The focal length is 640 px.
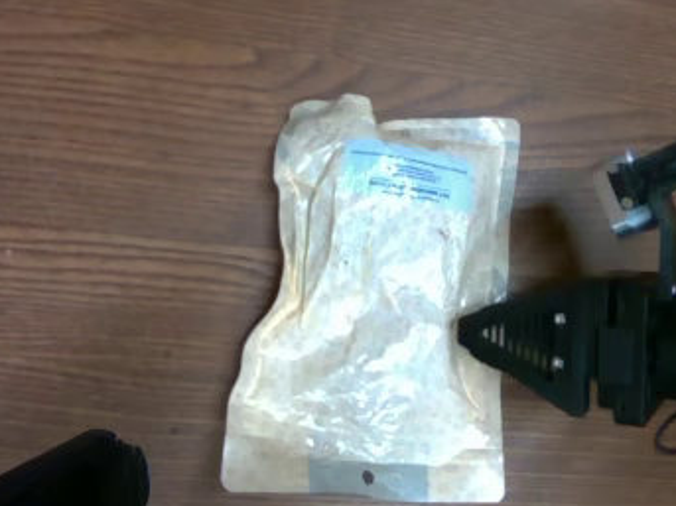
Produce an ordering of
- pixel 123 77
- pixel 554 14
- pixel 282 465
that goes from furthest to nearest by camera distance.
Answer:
pixel 554 14 > pixel 123 77 > pixel 282 465

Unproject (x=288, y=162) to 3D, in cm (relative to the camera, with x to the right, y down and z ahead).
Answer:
(-2.6, -5.0, 36.1)

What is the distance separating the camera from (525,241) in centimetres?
39.6

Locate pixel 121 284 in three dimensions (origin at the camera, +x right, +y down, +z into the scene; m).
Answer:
(-0.117, 0.017, 0.374)

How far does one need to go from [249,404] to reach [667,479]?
0.264 meters

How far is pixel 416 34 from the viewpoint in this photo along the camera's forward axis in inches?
16.17

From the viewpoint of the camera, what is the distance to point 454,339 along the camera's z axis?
0.360 m

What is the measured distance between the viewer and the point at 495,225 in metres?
0.381

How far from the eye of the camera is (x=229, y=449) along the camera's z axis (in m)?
0.338

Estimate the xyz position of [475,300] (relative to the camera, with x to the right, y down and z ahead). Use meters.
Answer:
(0.081, 0.028, 0.370)

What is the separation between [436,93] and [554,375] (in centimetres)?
19.8

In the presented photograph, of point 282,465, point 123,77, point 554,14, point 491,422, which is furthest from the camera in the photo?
point 554,14

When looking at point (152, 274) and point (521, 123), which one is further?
point (521, 123)

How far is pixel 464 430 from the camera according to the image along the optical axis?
1.181 feet

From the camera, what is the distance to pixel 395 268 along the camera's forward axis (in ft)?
1.156

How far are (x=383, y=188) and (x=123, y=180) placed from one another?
0.148 meters

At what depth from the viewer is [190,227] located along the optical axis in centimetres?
38.2

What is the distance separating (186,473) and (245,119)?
20.3 centimetres

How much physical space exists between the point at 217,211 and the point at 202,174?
24 mm

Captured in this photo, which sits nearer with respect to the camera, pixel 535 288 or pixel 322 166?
pixel 322 166

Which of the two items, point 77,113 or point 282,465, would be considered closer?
point 282,465

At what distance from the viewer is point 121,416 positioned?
0.364 m

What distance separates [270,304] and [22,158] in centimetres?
15.7
